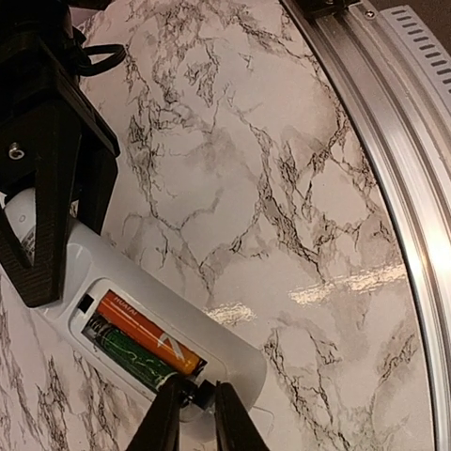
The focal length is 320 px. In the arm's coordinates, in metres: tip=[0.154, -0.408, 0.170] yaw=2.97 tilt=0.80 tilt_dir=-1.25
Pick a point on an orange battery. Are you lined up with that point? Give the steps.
Orange battery: at (145, 333)
Going straight down, the gripper lands at: (208, 391)
Error right in the picture ≈ -0.020 m
Error up in the picture ≈ 0.021 m
Picture right, in the arm's axes = (cos(yaw), sin(yaw)) = (cos(2.97), sin(2.97)) = (-0.985, 0.171)
Picture up, in the arm's axes = (-sin(yaw), cos(yaw)) = (-0.171, -0.985)
Move = error right · picture right + error up · picture up = -0.020 · (-0.985, 0.171) + 0.021 · (-0.171, -0.985) = (0.016, -0.024) m
Goal = tip + move = (0.154, -0.408) + (0.016, -0.024) = (0.170, -0.432) m
Length of the move = √(0.016² + (-0.024)²) = 0.029 m
Lined up (within 0.02 m)? 0.029 ≥ 0.02, so no
